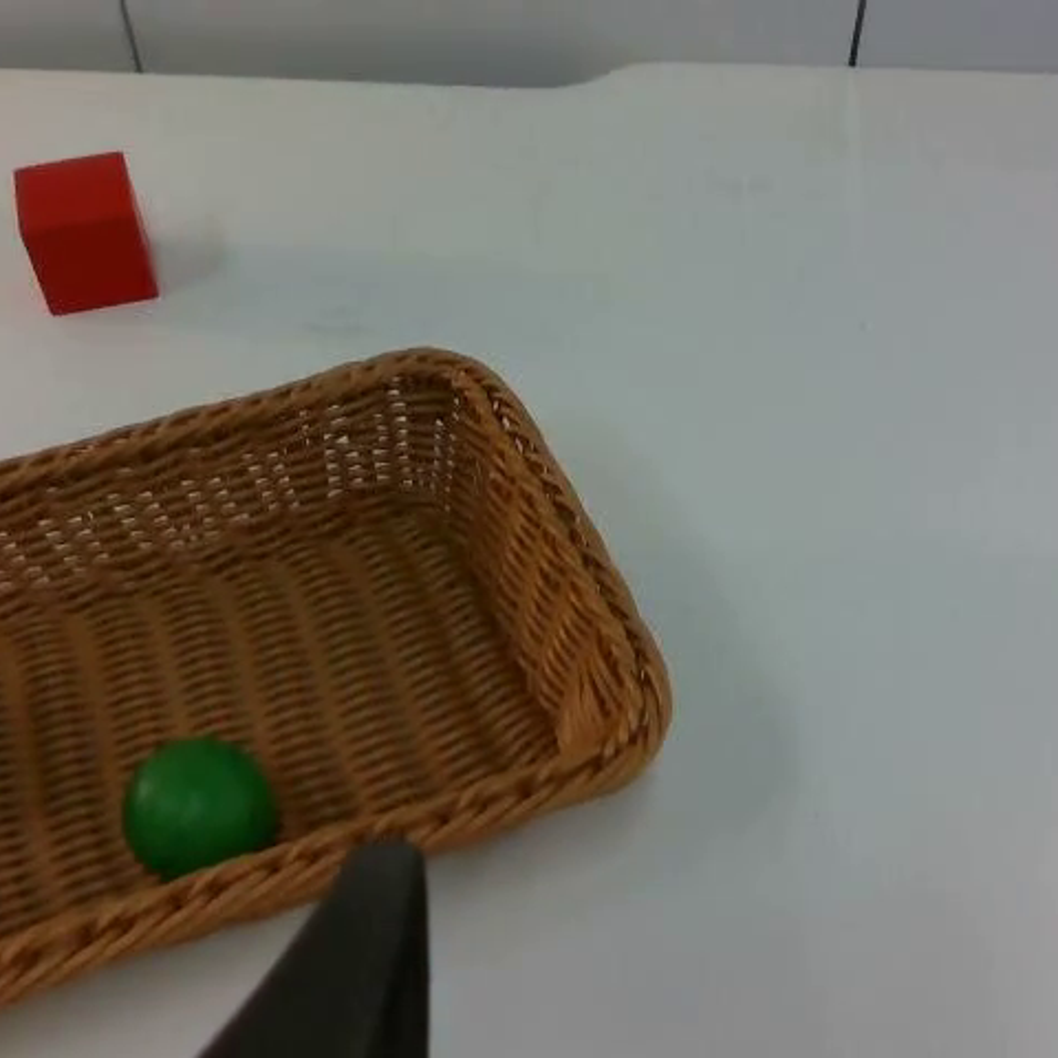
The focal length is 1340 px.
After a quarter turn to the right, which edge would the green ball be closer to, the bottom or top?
top

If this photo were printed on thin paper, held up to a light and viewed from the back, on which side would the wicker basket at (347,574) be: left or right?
right

